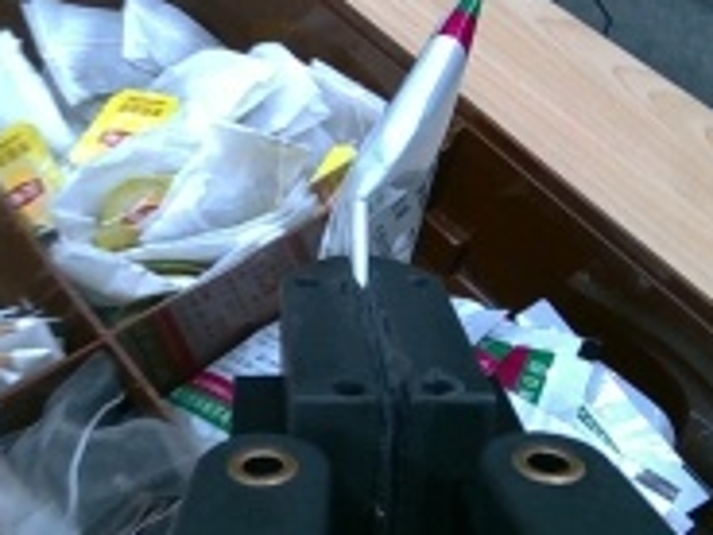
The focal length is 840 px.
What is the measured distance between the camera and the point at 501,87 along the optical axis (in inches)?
14.40

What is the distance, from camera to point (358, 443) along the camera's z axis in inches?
3.19

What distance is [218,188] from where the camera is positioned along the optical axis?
24.2cm

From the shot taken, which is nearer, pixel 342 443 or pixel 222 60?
pixel 342 443

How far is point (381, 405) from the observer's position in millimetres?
81

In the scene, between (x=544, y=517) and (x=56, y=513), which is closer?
(x=544, y=517)

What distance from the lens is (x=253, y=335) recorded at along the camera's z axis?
248mm

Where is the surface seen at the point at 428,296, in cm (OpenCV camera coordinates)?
(0.9, 0.4, 10.8)

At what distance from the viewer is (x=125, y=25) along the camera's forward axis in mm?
278

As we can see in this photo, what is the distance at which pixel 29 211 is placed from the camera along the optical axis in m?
0.24

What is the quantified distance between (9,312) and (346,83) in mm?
129

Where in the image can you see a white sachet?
(408, 133)

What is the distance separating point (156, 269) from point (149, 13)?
4.21 inches

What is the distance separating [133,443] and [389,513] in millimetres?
111

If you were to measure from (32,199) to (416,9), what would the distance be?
215 millimetres

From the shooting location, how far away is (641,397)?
0.784ft

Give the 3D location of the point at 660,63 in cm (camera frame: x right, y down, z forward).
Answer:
(52.5, -35.5, 151.4)

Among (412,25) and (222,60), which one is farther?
(412,25)
